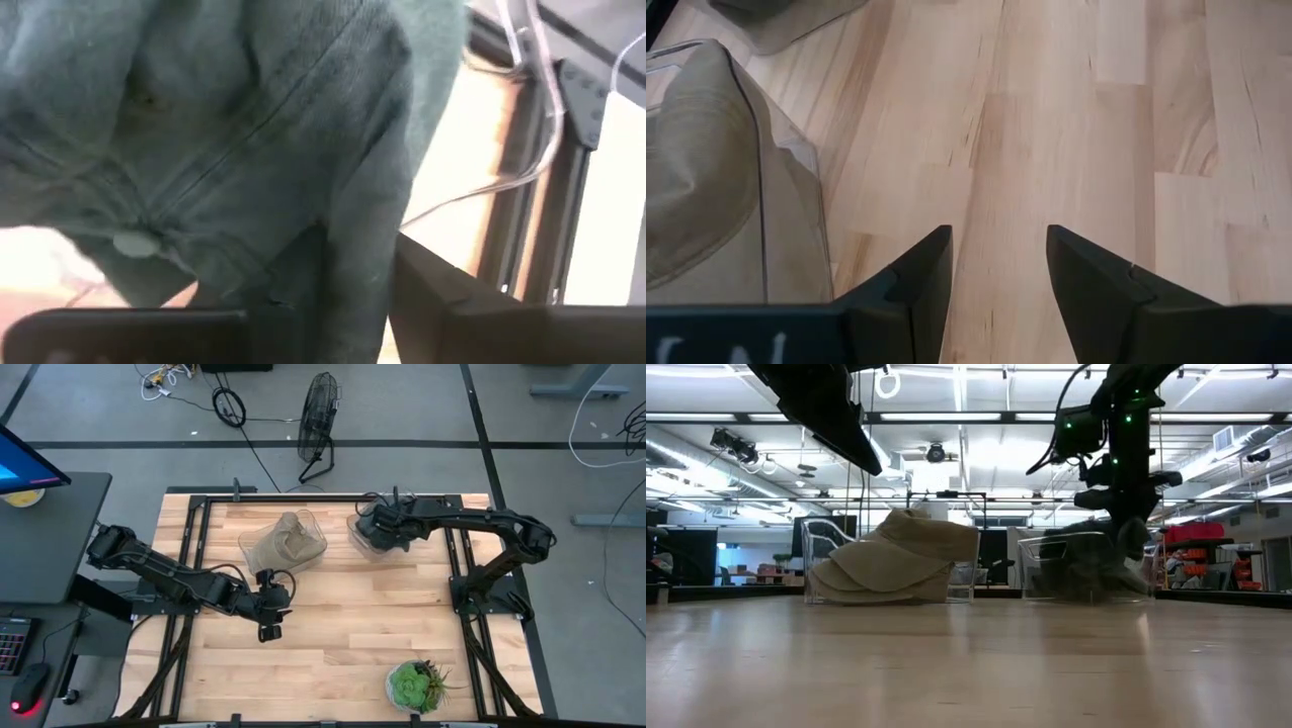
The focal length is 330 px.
**What's the remaining forward stroke to the dark grey-green hat at (232, 120) in cm?**
About 0.7 cm along the axis.

**Test item: indicate whether the dark grey-green hat at (232, 120) is located left or right of the gripper.**
The answer is left.

**From the camera's perspective on the wrist, up or down to point at the dark grey-green hat at (232, 120)?**
Up.

